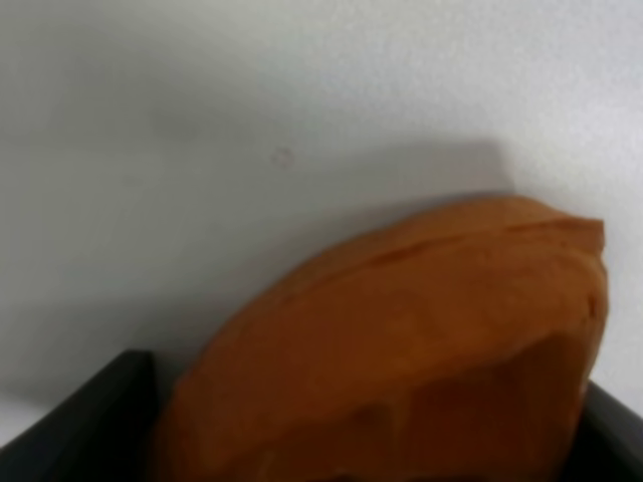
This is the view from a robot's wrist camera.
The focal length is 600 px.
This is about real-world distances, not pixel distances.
How far is pixel x=454, y=114 from pixel x=441, y=50? Roughly is fine.
0.01 m
I'd like the distance from the camera to pixel x=443, y=108.
(A) 0.19 m (B) 0.10 m
B
From the viewpoint of this shot, is pixel x=39, y=233 under 0.05 m away?
(A) No (B) Yes
A
Find the distance between pixel x=377, y=48 and pixel x=99, y=251.
(A) 0.08 m (B) 0.12 m (C) 0.06 m (D) 0.17 m
C
What's the distance to pixel x=459, y=85 from the camera position?
(A) 0.05 m (B) 0.18 m (C) 0.09 m
C
So how far is pixel x=39, y=233 from pixel x=443, y=108?
(A) 0.04 m (B) 0.13 m (C) 0.07 m (D) 0.23 m
C
